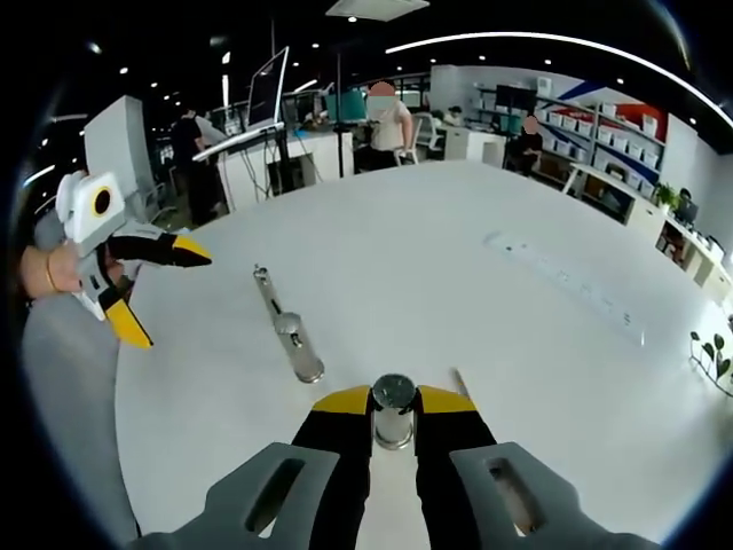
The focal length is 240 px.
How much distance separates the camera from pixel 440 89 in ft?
13.525

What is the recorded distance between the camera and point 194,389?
161mm

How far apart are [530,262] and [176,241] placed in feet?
1.456

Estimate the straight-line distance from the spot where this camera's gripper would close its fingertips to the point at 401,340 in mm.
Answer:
91

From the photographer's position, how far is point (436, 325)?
228 mm

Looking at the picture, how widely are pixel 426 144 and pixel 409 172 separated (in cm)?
295.8

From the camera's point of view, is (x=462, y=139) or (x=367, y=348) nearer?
(x=367, y=348)

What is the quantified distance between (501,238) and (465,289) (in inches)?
6.15

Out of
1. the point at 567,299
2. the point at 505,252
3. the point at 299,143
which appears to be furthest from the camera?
the point at 299,143

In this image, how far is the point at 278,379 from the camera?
0.181m

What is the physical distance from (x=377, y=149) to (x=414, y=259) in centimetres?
203.9

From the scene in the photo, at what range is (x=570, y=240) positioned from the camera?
0.372 meters

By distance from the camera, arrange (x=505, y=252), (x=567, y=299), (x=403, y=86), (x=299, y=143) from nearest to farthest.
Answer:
(x=567, y=299) → (x=505, y=252) → (x=299, y=143) → (x=403, y=86)

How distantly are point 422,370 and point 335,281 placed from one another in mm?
147

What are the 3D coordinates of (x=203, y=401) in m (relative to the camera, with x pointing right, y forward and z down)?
(-0.159, 0.153, 0.109)

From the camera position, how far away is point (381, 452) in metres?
0.138

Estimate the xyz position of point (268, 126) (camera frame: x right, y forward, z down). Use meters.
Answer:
(-0.288, 0.484, -0.393)

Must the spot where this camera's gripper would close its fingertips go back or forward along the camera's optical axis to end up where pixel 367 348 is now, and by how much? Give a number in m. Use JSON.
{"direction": "forward", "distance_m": 0.083}

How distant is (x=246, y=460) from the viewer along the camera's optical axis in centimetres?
12.2

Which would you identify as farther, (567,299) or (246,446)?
(567,299)

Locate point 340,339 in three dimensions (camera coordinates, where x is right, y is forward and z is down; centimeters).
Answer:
(-3.7, 21.6, 5.5)

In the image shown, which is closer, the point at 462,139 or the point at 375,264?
the point at 375,264

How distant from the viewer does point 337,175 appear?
198.6 centimetres

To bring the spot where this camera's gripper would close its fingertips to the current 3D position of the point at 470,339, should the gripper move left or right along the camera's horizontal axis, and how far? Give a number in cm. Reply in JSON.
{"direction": "right", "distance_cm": 8.0}

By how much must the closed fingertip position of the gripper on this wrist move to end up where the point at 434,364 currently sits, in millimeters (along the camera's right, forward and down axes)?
(42, 68, 10)

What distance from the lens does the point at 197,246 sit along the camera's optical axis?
0.194 metres

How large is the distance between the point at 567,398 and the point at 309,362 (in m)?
0.224
